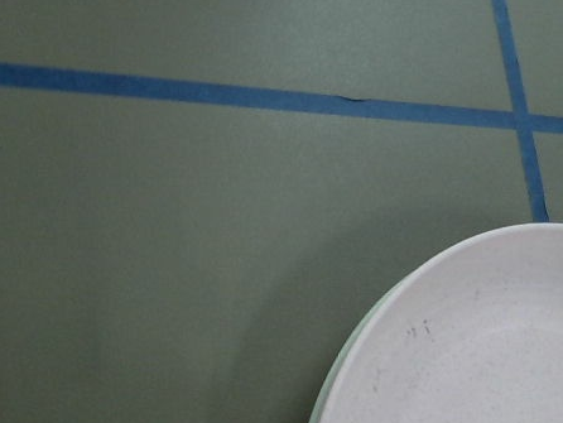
[request] Is the point at (28, 267) farther from the camera than the point at (499, 115), or is it the other way around?
[reply] The point at (499, 115) is the farther one.
[request] I want to know how far the point at (366, 95) is from the point at (499, 115). No need to be exact.
[reply] It comes to 3 inches.
[request] Check whether the distance from the camera to the point at (22, 238) is below 4.3 inches.
[reply] No
